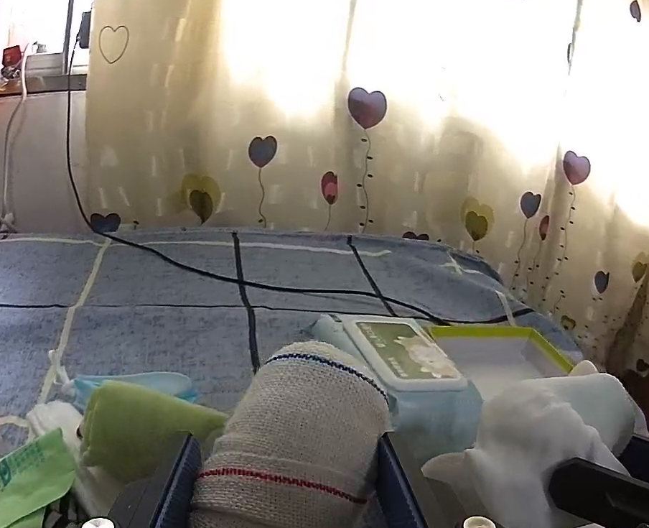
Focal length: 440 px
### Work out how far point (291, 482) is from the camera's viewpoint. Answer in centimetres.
approx. 9.2 centimetres

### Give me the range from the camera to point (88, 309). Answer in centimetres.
approx. 36.9 centimetres

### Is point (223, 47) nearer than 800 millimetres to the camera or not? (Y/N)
Y

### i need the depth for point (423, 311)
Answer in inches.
approx. 19.7 inches

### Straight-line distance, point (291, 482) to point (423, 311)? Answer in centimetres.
approx. 42.7 centimetres

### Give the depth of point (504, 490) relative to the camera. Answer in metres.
approx. 0.133 metres

